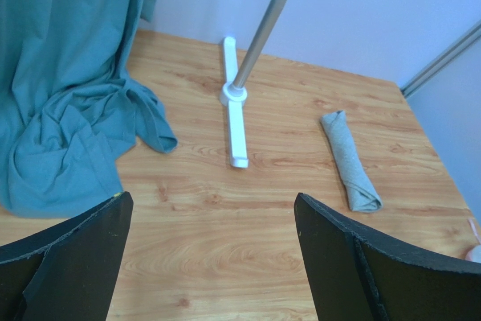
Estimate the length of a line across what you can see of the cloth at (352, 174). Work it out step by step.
Real size ≈ 24.1 cm
Endpoints: (328, 114), (368, 212)
Apparent size = √((368 - 328)² + (212 - 114)²) = 106 px
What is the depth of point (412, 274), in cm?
6.1
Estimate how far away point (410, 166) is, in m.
0.740
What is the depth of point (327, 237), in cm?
10.6
